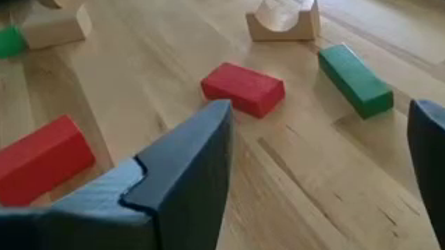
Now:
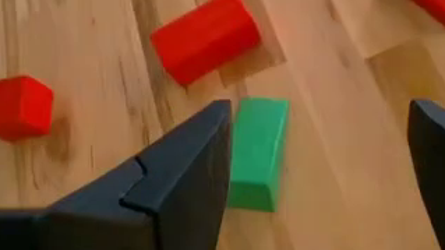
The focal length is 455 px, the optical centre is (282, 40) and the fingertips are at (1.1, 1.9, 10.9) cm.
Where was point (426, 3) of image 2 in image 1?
[236, 101]
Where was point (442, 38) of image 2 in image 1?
[253, 125]
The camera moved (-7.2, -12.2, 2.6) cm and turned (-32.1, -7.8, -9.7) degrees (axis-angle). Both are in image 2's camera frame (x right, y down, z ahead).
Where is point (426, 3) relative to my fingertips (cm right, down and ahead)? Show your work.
Same point in image 1: (236, 101)
Lens distortion: small
Without the rotation = (236, 101) rotated by (32.1, 7.8, 9.7) degrees = (311, -170)
Disparity in y = -170 - 3 = -173 px
Pixels from centre = -170 - 40 = -210 px
Depth = (focal length · move down - pixels from centre · move ahead) / disparity = (455 · (-12.2) - (-210) · 2.6) / (-173) = (-5551 - (-546)) / (-173) = -5005 / (-173) = 28.9 cm
Right of the camera = (x - centre x) · depth / focal length = (426 - 282) · 28.9 / 455 = 9.1 cm
Down from the camera = (y - centre y) · depth / focal length = (3 - 40) · 28.9 / 455 = -2.4 cm
From the fingertips = (right, down, depth) - fingertips = (9.1, -2.4, 28.9) - (1.1, 1.9, 10.9) = (8.0, -4.3, 18.0) cm
Would the fingertips close on that exact spot? no
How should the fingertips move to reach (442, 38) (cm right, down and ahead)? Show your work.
Same point in image 1: (253, 125)
Lens distortion: small
Without the rotation = (253, 125) rotated by (32.1, 7.8, 9.7) degrees = (325, -140)
Disparity in y = -140 - 38 = -178 px
Pixels from centre = -140 - 40 = -180 px
Depth = (focal length · move down - pixels from centre · move ahead) / disparity = (455 · (-12.2) - (-180) · 2.6) / (-178) = (-5551 - (-468)) / (-178) = -5083 / (-178) = 28.6 cm
Right of the camera = (x - centre x) · depth / focal length = (442 - 282) · 28.6 / 455 = 10.1 cm
Down from the camera = (y - centre y) · depth / focal length = (38 - 40) · 28.6 / 455 = -0.1 cm
From the fingertips = (right, down, depth) - fingertips = (10.1, -0.1, 28.6) - (1.1, 1.9, 10.9) = (9.0, -2.0, 17.7) cm
Would the fingertips close on that exact spot? no
